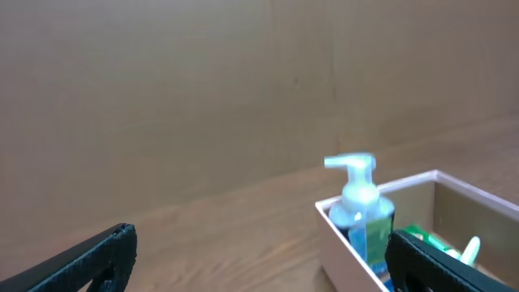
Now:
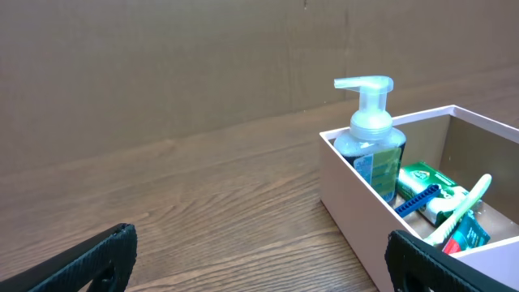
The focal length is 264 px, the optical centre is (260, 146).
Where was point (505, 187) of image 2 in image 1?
[495, 251]
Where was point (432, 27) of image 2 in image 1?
[413, 91]
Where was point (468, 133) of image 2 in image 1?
[452, 198]
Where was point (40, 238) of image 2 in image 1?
out of view
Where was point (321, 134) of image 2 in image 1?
[316, 204]
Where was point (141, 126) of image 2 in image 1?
[148, 192]
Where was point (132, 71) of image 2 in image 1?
[142, 143]
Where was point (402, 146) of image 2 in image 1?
[392, 214]
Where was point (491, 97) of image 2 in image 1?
[477, 153]
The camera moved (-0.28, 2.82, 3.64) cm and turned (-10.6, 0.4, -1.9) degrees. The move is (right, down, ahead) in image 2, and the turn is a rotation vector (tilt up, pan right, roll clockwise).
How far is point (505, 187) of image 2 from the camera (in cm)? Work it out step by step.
In image 1: (495, 251)
Lens distortion: small
Corrected for the turn = (495, 251) rotated by (10.6, -0.4, 1.9) degrees = (476, 204)
Shift in x = 476 - 505 = -29 px
Pixels from centre = 476 - 260 = 216 px
Depth = (focal length × move right - pixels from centre × move ahead) / shift = (264 × (-0.28) - 216 × 3.64) / (-29) = (-73.92 - 786.24) / (-29) = -860.16 / (-29) = 29.7 cm
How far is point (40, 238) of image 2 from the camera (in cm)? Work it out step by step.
In image 1: out of view, so can't triangulate
Depth by eye ≈ 37.0 cm
